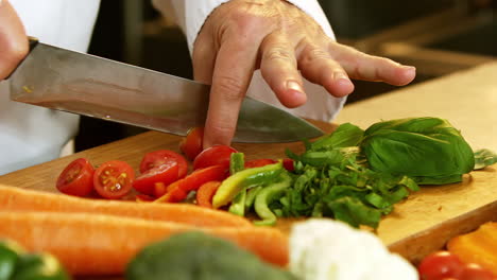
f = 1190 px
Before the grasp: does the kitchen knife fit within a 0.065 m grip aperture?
yep
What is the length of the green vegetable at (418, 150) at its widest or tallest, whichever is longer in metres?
0.087 m
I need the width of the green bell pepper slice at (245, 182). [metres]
0.014 m
